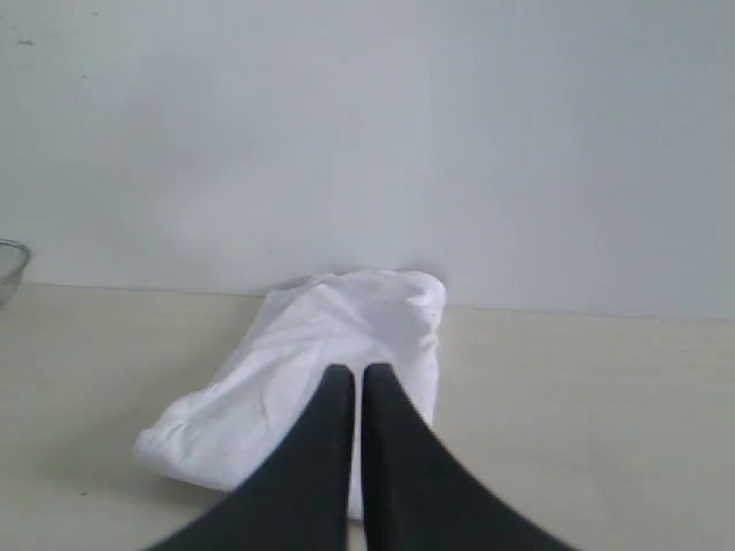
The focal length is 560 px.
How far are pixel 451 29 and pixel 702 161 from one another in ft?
0.89

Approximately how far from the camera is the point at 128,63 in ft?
1.93

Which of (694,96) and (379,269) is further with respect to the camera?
(379,269)

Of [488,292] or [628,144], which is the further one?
[488,292]

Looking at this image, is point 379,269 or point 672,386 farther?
point 379,269

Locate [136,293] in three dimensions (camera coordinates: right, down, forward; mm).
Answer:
(-304, 55, 753)

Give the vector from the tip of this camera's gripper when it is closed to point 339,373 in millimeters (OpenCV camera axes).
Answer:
(-5, -8, -11)

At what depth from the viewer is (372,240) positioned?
2.166 feet

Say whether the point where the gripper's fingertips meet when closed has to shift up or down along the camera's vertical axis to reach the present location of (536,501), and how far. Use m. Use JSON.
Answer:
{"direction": "down", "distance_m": 0.159}

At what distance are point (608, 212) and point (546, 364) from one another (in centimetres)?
17.0

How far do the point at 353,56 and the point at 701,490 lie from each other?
0.47 metres

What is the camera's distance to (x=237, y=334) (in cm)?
65.5

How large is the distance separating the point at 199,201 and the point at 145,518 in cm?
35.4

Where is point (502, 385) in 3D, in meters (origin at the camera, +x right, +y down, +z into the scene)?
(0.135, 0.132, 0.562)

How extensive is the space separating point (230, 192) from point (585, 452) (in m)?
0.45

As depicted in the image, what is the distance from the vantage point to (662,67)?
1.662ft

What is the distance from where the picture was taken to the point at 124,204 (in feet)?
2.26

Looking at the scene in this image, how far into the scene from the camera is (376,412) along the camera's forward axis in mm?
94

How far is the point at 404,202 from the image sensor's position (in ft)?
2.05

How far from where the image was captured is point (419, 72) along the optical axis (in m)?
0.54

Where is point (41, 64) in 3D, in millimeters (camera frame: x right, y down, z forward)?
(-344, -199, 607)

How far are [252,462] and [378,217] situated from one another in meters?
0.30

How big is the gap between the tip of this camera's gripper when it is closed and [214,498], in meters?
0.38

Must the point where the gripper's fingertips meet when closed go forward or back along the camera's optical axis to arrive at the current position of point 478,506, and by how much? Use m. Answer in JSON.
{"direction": "back", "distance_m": 0.052}

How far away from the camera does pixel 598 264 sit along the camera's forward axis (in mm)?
628
